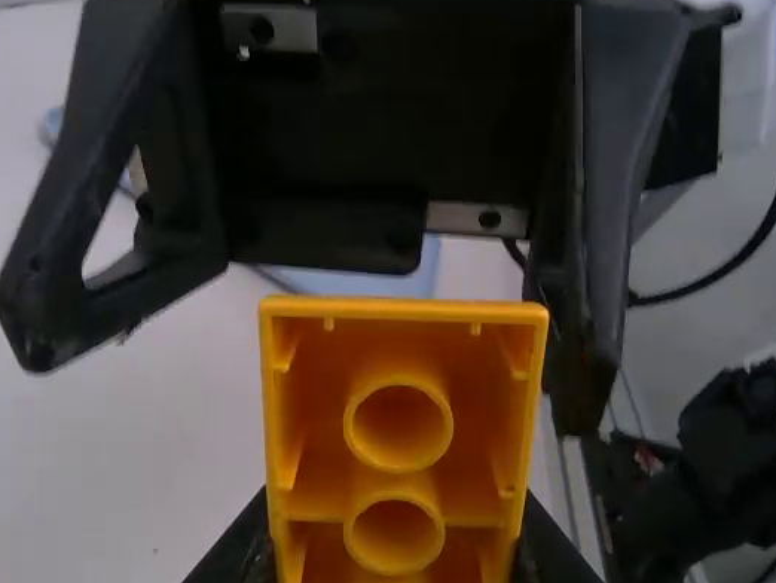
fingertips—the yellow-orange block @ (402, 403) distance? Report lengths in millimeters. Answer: 26
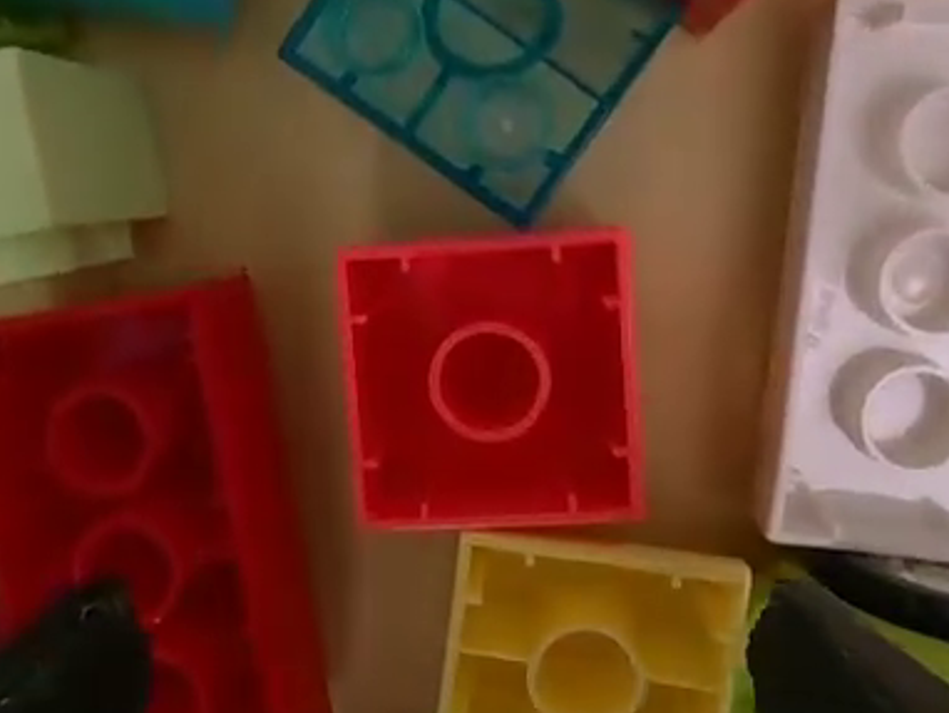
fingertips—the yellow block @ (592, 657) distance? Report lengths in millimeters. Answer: 27
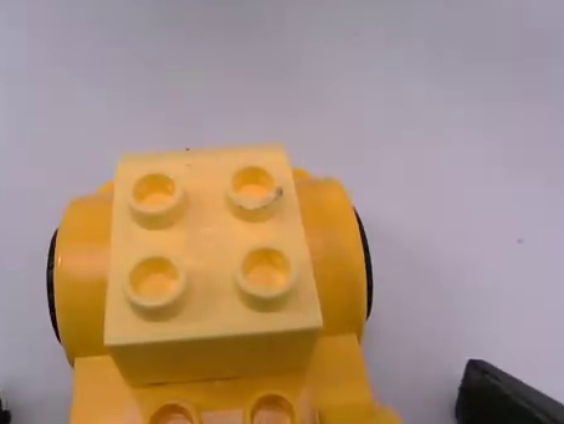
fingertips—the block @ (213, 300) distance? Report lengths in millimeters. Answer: 31
